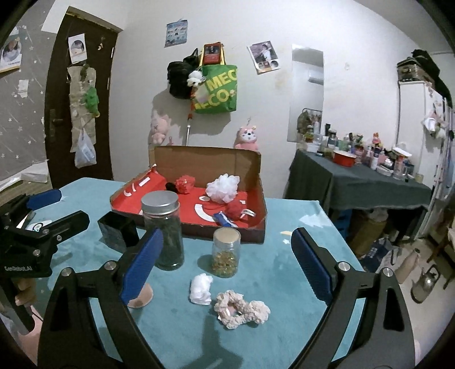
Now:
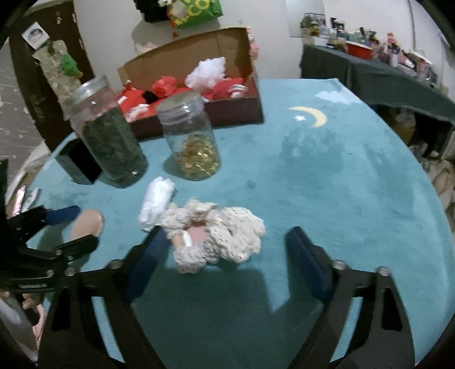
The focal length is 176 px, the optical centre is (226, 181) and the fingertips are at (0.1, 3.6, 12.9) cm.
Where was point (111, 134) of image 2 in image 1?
[173, 238]
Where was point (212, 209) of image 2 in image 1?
[242, 299]
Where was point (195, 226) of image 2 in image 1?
[229, 304]
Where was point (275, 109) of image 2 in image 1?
[270, 232]
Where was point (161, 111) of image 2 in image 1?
[217, 240]
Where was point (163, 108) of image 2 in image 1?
[219, 238]
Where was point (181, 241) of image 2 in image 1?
[226, 313]
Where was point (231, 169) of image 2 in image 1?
[244, 273]
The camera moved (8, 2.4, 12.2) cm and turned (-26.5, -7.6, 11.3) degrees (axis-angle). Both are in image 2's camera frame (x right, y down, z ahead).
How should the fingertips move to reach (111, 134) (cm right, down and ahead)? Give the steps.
In image 1: (173, 238)
Lens distortion: too large to triangulate
Estimated depth ≈ 14.7 cm
Right of the camera ≈ -11.7 cm
Down from the camera ≈ -4.7 cm
Offset = (right, down, depth) − fingertips = (-11.7, -4.7, 14.7) − (0.1, 3.6, 12.9) = (-11.8, -8.3, 1.8) cm
Between the fingers? no
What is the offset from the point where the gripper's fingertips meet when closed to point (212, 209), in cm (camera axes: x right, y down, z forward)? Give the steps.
In image 1: (242, 299)
Lens distortion: too large to triangulate
Estimated depth ≈ 12.1 cm
Right of the camera = (x − centre x) × depth / focal length = (212 − 226) × 12.1 / 176 = -1.0 cm
Down from the camera = (y − centre y) × depth / focal length = (209 − 181) × 12.1 / 176 = 1.9 cm
Offset = (right, down, depth) − fingertips = (-1.0, 1.9, 12.1) − (0.1, 3.6, 12.9) = (-1.1, -1.7, -0.8) cm
Between the fingers? maybe
